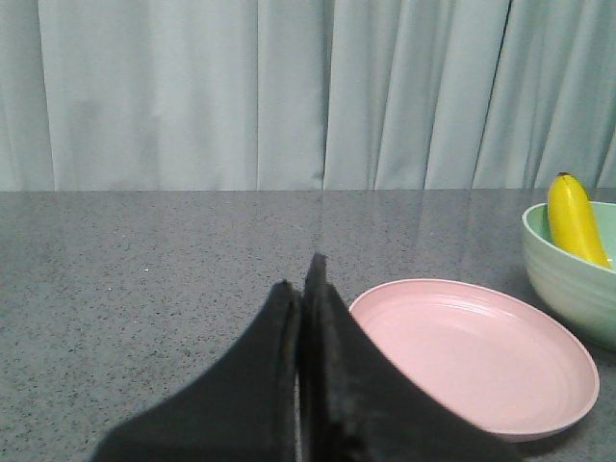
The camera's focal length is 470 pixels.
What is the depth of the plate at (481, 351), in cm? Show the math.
Physical span ≈ 19.7 cm
Opposite edges: (381, 284), (582, 417)
Apparent span = √((582 − 381)² + (417 − 284)²) = 241 px
Depth = focal length × physical span ÷ apparent span = 470 × 19.7 ÷ 241 = 38.4 cm
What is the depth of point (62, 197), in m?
0.732
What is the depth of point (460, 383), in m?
0.369
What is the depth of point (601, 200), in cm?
84.9
